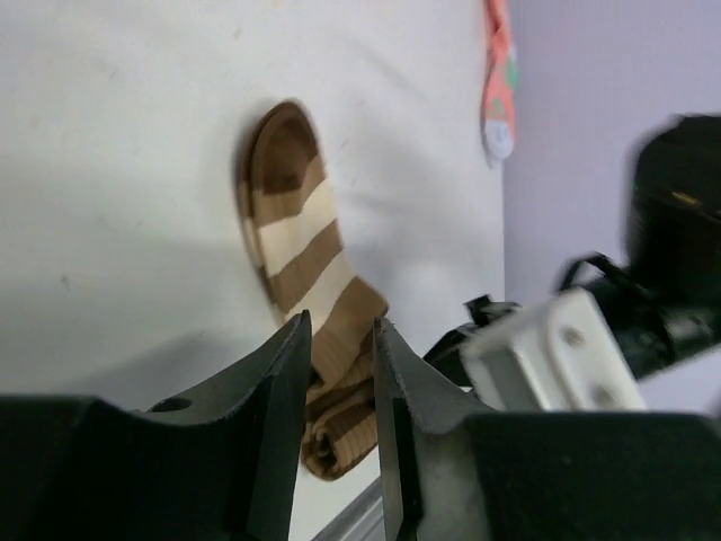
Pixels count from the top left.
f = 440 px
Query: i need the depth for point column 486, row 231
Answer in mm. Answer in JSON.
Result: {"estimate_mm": 637}
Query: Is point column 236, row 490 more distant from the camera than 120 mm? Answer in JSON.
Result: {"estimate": false}
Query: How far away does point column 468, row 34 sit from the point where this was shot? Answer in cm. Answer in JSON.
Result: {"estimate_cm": 56.7}
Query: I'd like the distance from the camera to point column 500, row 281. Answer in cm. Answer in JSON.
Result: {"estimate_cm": 71.6}
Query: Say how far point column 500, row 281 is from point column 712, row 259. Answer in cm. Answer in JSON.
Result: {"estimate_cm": 56.0}
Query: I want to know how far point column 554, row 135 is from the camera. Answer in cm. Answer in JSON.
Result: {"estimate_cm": 72.3}
